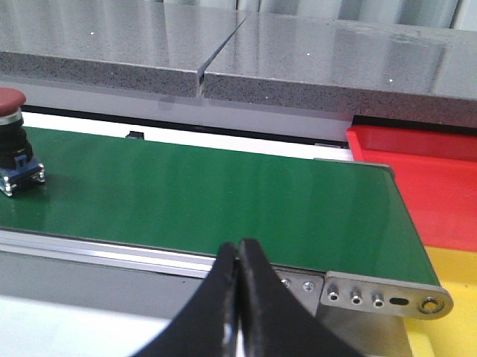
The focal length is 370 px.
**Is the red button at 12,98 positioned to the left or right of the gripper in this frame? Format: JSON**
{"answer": "left"}

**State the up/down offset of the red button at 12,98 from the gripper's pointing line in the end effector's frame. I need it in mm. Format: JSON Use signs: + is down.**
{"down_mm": -27}

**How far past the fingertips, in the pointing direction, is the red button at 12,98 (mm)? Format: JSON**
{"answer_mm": 161}

